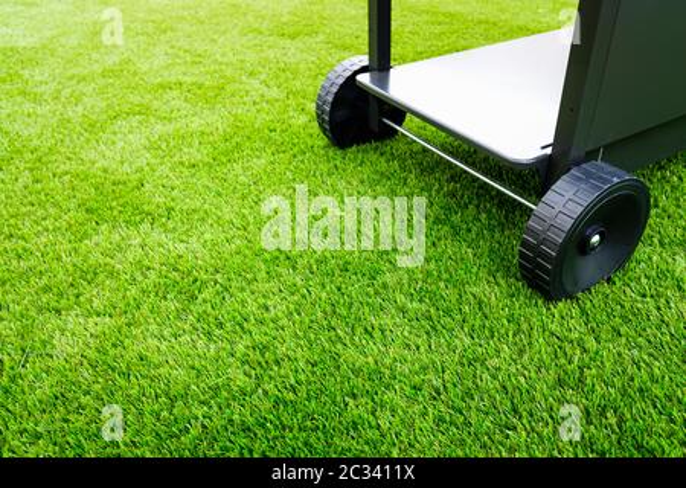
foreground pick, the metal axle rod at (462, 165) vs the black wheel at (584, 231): black wheel
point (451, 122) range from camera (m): 1.245
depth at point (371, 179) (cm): 145.5
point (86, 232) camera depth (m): 1.330
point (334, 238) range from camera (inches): 51.3
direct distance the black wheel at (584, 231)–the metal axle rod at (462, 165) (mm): 261
